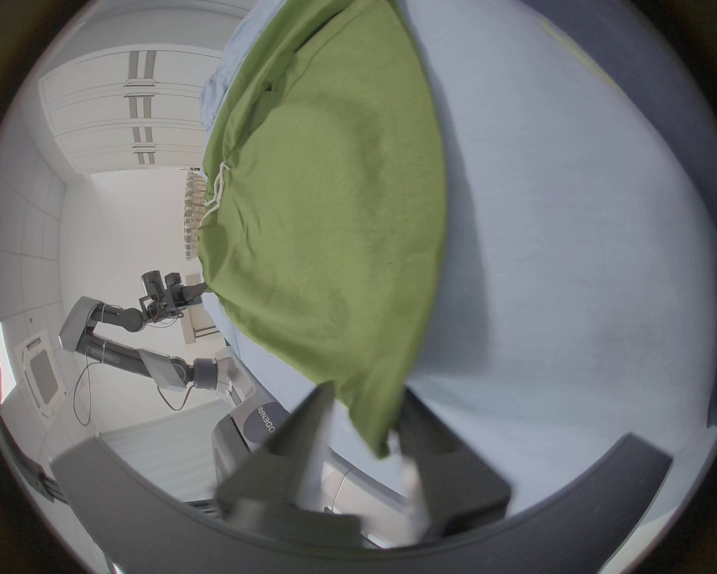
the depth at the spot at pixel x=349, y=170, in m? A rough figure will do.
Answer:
0.09 meters.
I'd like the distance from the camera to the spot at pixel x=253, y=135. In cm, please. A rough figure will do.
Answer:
16 centimeters.
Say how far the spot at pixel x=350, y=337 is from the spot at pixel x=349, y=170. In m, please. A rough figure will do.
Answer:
0.08 meters.
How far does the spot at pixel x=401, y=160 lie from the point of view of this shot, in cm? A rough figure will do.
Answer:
7 centimeters.
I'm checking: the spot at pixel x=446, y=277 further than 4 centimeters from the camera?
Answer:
Yes.
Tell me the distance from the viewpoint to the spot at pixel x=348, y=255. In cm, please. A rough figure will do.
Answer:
9 centimeters.
